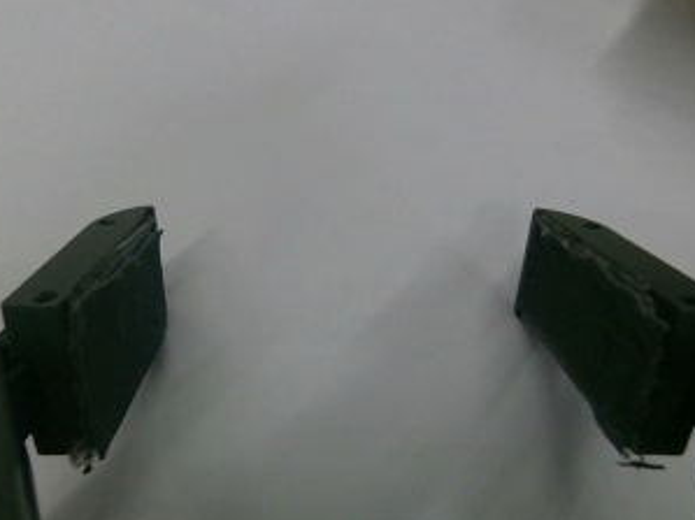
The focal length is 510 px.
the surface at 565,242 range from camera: 88 mm
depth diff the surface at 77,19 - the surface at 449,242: 20 mm
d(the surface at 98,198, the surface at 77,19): 62 mm
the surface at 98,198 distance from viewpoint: 113 mm
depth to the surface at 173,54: 134 mm
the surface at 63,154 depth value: 118 mm
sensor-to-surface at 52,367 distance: 63 mm
